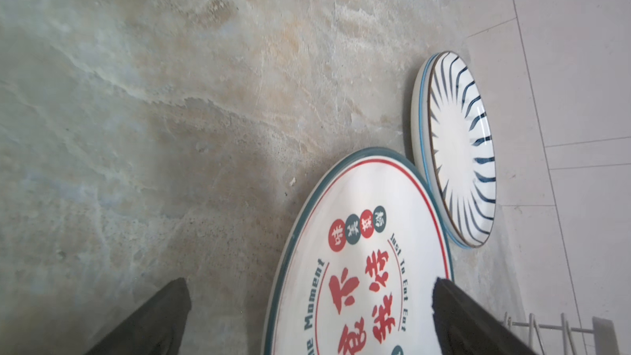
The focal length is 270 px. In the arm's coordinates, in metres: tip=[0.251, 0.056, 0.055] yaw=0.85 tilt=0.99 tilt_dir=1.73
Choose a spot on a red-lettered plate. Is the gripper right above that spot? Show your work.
Red-lettered plate: at (357, 259)
Spot straight below the gripper: (238, 274)
Error right in the picture ≈ 0.085 m
Error up in the picture ≈ -0.003 m
Picture right, in the arm's axes = (cos(yaw), sin(yaw)) = (cos(0.85), sin(0.85)) = (0.660, 0.751)
Picture up, in the arm's axes = (-sin(yaw), cos(yaw)) = (-0.751, 0.660)
Move = error right * picture right + error up * picture up = 0.085 * (0.660, 0.751) + (-0.003) * (-0.751, 0.660) = (0.058, 0.062) m
Goal = tip + move = (0.251, 0.056) + (0.058, 0.062) = (0.309, 0.118) m
Distance to move = sqrt(0.058^2 + 0.062^2) = 0.085 m
Lined up (within 0.02 m)? 0.085 >= 0.02, so no
